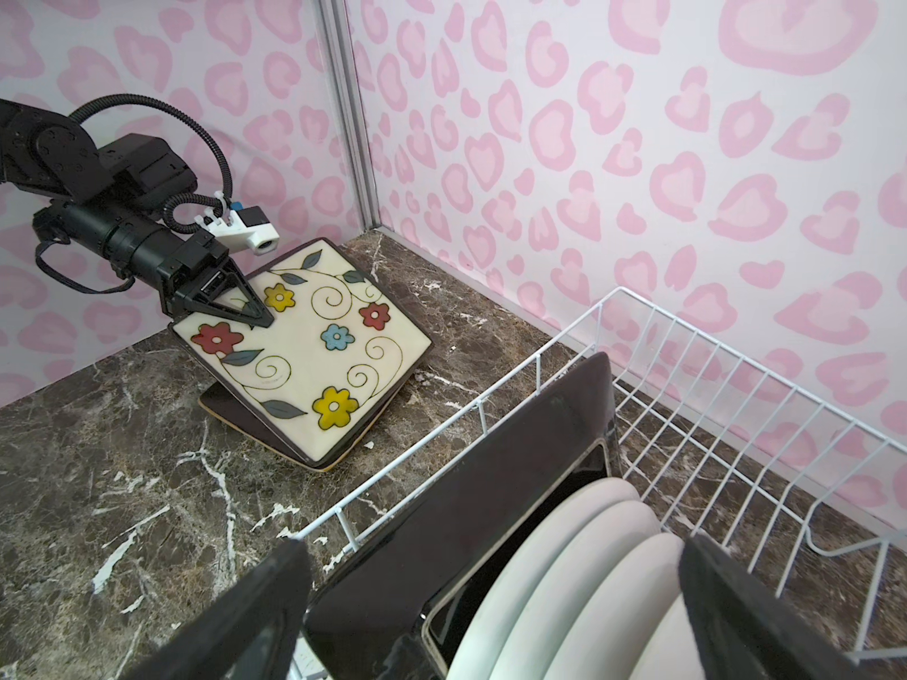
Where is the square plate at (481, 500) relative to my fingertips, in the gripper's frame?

Left 7 mm, down 65 mm, forward 76 mm

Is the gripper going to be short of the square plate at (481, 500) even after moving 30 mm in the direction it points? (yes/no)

Yes

